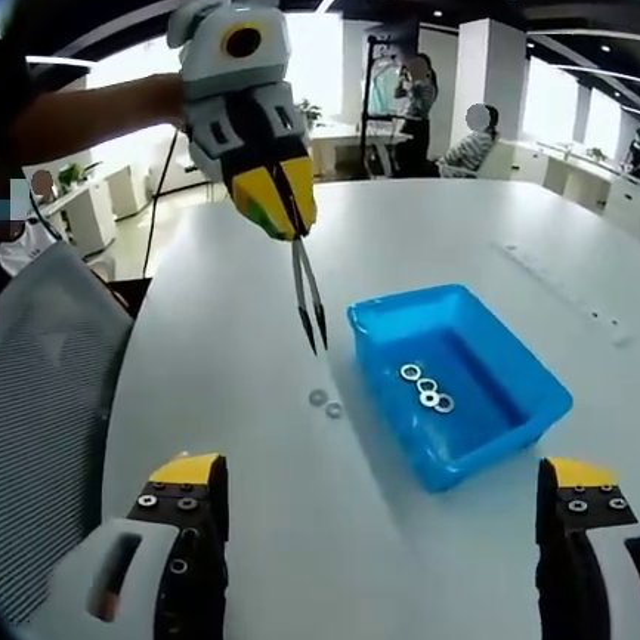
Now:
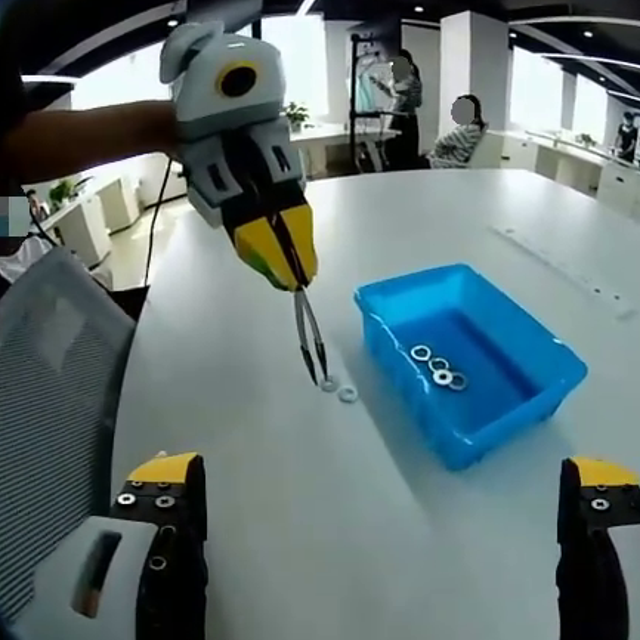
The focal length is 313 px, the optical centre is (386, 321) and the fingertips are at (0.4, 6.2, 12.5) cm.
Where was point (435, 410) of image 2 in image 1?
[419, 431]
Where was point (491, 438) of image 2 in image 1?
[473, 463]
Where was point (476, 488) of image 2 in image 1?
[455, 511]
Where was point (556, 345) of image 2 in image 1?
[544, 373]
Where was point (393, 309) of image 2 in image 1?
[386, 327]
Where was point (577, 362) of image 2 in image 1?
[563, 393]
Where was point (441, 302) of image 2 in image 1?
[435, 321]
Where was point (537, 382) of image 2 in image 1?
[523, 409]
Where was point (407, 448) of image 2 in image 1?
[389, 468]
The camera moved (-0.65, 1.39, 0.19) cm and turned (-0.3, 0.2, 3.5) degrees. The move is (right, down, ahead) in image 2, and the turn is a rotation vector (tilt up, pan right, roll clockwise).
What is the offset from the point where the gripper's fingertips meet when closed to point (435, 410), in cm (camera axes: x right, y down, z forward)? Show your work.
Match in image 1: (419, 431)
Lens distortion: too large to triangulate
Depth by eye ≈ 18.1 cm
Right of the camera ≈ 2.9 cm
Down from the camera ≈ 5.3 cm
From the fingertips = (right, down, depth) − fingertips = (2.9, 5.3, 18.1) − (0.4, 6.2, 12.5) = (2.5, -0.9, 5.6) cm
Between the fingers? no
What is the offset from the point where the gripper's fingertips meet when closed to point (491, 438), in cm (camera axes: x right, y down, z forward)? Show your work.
Match in image 1: (473, 463)
Lens distortion: too large to triangulate
Depth by eye ≈ 15.9 cm
Right of the camera ≈ 5.9 cm
Down from the camera ≈ 6.5 cm
From the fingertips = (right, down, depth) − fingertips = (5.9, 6.5, 15.9) − (0.4, 6.2, 12.5) = (5.5, 0.3, 3.4) cm
Between the fingers? no
